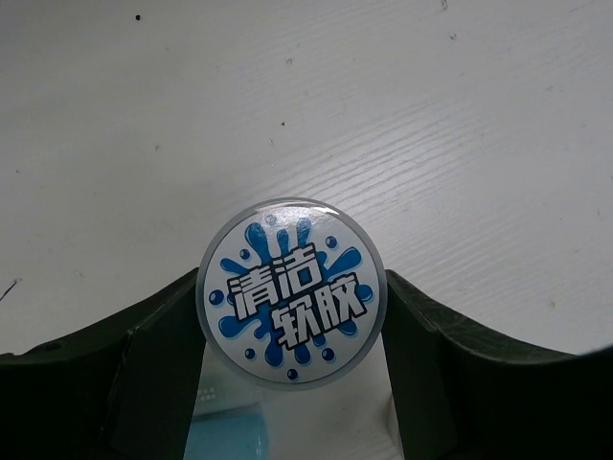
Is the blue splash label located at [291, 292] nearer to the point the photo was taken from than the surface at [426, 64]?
yes
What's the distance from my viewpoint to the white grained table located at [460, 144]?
about 20.1 centimetres
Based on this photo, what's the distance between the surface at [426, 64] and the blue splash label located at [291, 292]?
about 15.8 centimetres
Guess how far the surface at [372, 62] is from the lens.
about 20.7 centimetres
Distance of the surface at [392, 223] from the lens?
about 19.6 centimetres
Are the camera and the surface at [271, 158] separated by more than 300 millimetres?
no
